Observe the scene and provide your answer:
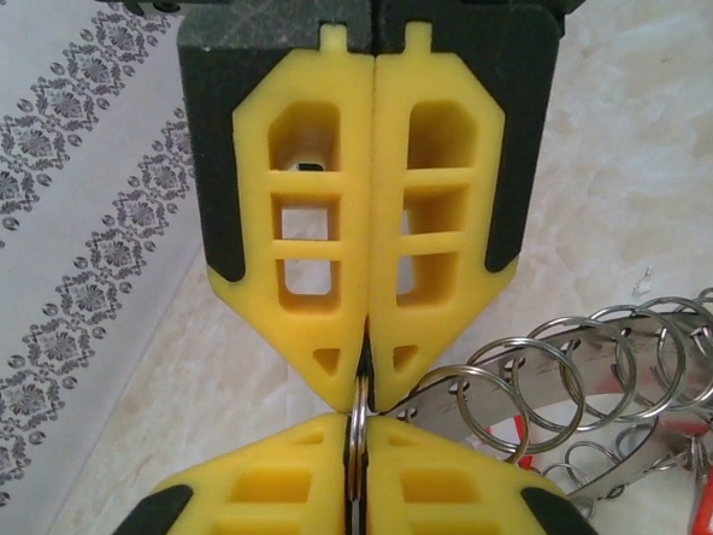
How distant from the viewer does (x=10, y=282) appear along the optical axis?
0.481 meters

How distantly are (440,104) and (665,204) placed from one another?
0.211 meters

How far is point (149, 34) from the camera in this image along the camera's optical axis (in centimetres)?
61.4

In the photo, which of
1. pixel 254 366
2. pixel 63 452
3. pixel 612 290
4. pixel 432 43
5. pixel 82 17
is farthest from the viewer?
pixel 82 17

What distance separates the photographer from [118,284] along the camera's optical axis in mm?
556

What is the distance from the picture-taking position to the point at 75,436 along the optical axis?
0.505m

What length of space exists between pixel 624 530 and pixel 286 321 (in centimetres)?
16.8

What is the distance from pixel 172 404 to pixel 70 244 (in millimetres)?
237

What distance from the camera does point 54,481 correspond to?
0.485m

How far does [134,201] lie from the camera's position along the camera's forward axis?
580mm

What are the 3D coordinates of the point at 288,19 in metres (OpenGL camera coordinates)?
(-0.009, 0.032, -0.060)

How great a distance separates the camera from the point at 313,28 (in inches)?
2.38

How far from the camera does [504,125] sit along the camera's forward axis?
69 millimetres

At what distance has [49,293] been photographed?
50.6 centimetres

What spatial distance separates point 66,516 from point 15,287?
0.764ft

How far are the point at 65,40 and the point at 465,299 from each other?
0.643 m

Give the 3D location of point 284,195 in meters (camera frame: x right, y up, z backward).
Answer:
(-0.011, 0.011, -0.071)

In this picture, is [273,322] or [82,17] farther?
[82,17]

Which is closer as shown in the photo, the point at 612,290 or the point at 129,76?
the point at 612,290

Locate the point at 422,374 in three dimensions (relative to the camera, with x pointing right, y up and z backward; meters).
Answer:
(0.012, -0.019, -0.085)

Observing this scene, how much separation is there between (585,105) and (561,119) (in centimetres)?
1.6

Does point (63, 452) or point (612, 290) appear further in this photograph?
point (63, 452)

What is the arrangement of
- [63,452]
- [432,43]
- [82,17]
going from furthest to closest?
[82,17]
[63,452]
[432,43]
